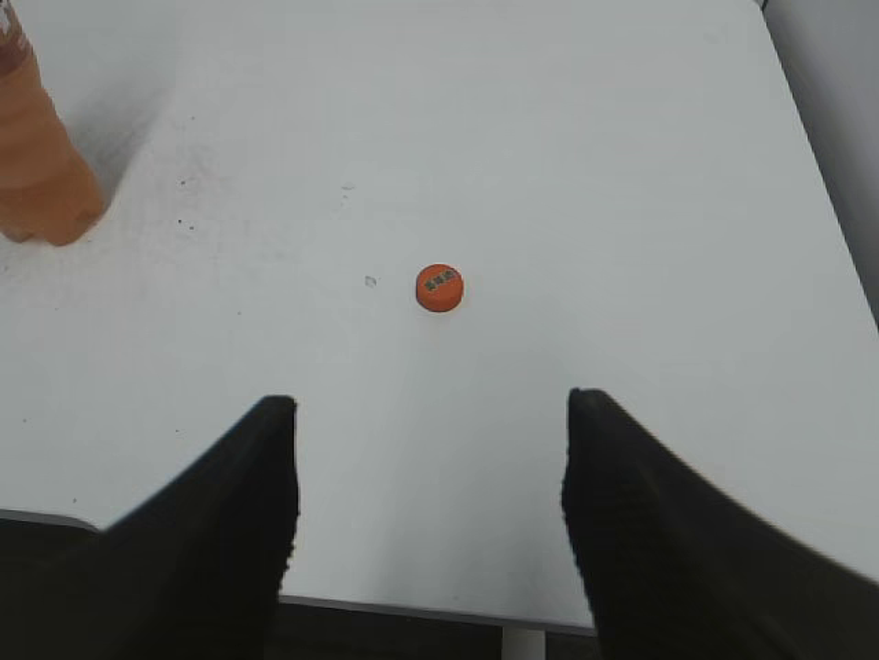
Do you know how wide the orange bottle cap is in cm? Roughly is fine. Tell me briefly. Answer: Best guess: 3 centimetres.
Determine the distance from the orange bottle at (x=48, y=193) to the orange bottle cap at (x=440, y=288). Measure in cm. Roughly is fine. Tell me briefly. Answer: About 23 centimetres.
